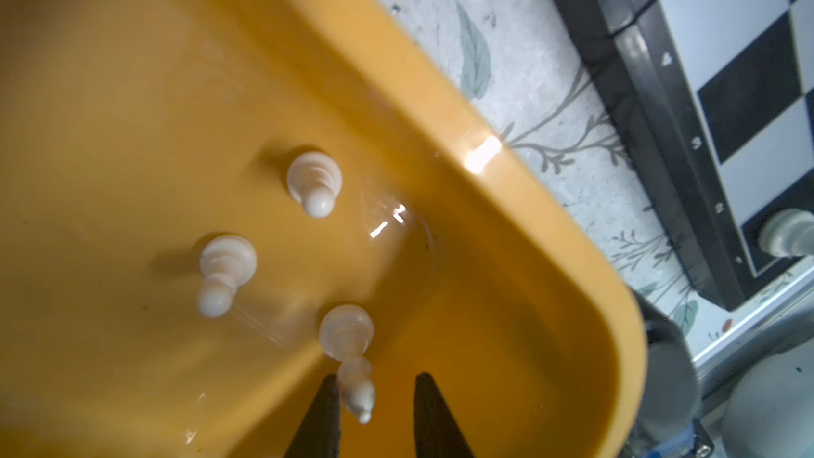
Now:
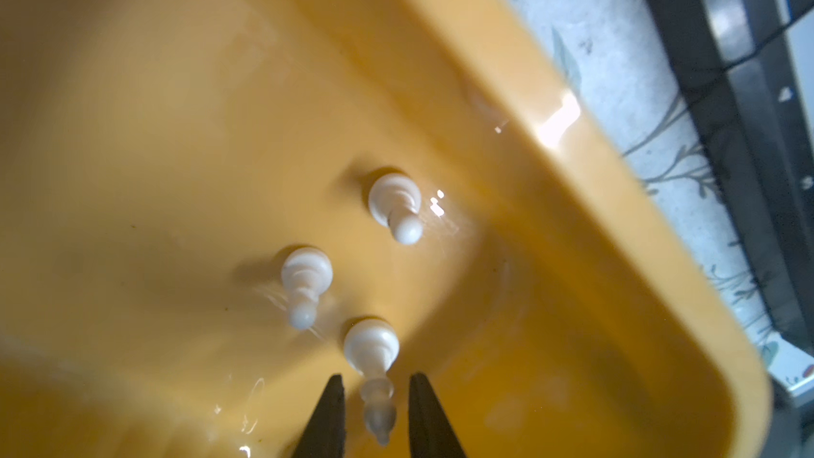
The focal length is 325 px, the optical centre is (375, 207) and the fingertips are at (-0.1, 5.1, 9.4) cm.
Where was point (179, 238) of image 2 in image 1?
[82, 233]
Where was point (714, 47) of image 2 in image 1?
[601, 17]
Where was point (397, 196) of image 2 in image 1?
[312, 171]
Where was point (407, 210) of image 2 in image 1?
[320, 183]
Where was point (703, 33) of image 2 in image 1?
[591, 5]
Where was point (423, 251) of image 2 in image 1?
[351, 230]
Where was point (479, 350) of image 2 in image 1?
[424, 327]
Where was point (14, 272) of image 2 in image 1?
out of view
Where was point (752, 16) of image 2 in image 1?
out of view
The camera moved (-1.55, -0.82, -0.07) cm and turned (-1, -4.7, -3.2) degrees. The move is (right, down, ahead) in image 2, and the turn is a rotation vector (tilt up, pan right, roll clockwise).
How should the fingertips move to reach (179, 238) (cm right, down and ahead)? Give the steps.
In image 1: (82, 233)
Lens distortion: small
Corrected for the turn = (82, 233) rotated by (1, 4.7, 3.2) degrees = (127, 211)
Shift in x = 127 − 179 = -52 px
Pixels from centre = 127 − 375 = -248 px
Depth = (focal length × move right − pixels from centre × move ahead) / shift = (325 × (-1.55) − (-248) × (-0.07)) / (-52) = (-503.75 − 17.36) / (-52) = -521.11 / (-52) = 10.0 cm
Right of the camera = (x − centre x) × depth / focal length = (179 − 375) × 10.0 / 325 = -6.0 cm
Down from the camera = (y − centre y) × depth / focal length = (238 − 207) × 10.0 / 325 = 1.0 cm
Offset = (right, down, depth) − fingertips = (-6.0, 1.0, 10.0) − (-0.1, 5.1, 9.4) = (-5.9, -4.1, 0.6) cm
Would closing now pinch that exact spot? no
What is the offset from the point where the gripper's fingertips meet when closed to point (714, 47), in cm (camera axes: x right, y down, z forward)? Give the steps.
In image 1: (601, 17)
Lens distortion: small
Corrected for the turn = (601, 17) rotated by (1, 4.7, 3.2) degrees = (657, 11)
Shift in x = 657 − 714 = -57 px
Pixels from centre = 657 − 375 = 282 px
Depth = (focal length × move right − pixels from centre × move ahead) / shift = (325 × (-1.55) − 282 × (-0.07)) / (-57) = (-503.75 − (-19.74)) / (-57) = -484.01 / (-57) = 8.5 cm
Right of the camera ≈ 8.9 cm
Down from the camera ≈ -3.9 cm
Offset = (right, down, depth) − fingertips = (8.9, -3.9, 8.5) − (-0.1, 5.1, 9.4) = (9.0, -9.0, -0.9) cm
Would closing now pinch that exact spot? no
